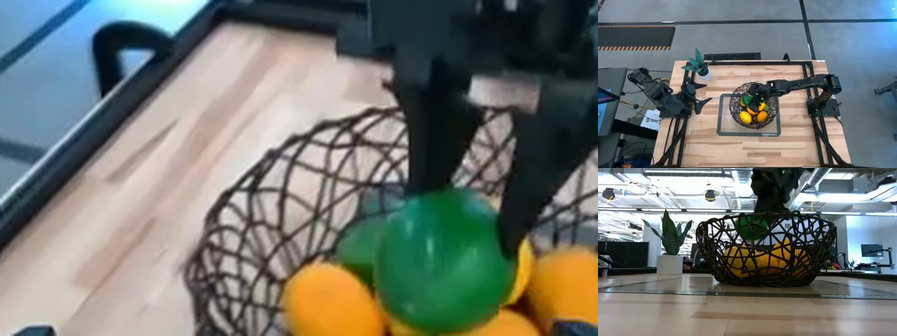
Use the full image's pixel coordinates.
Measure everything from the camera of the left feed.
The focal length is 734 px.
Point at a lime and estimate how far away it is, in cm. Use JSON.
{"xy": [443, 260], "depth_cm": 34.5}
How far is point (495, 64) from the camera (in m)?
0.32
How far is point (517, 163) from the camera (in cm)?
32.8
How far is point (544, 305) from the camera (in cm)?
44.0
